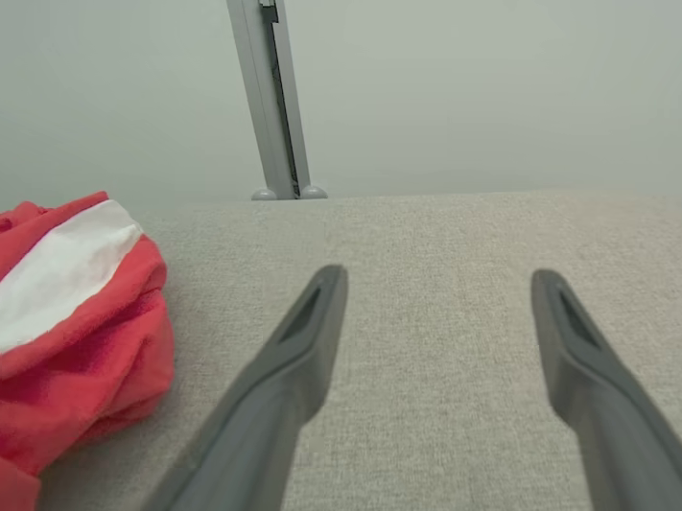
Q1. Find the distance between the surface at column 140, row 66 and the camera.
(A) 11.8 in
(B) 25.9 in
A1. (B) 25.9 in

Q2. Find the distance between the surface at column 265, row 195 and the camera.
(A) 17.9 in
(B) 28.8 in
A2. (B) 28.8 in

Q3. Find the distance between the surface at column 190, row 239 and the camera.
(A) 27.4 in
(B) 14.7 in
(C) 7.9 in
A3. (B) 14.7 in

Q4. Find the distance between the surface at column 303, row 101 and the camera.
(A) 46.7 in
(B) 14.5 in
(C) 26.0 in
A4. (C) 26.0 in

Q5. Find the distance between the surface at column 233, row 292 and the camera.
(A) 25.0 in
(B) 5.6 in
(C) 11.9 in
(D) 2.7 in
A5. (C) 11.9 in

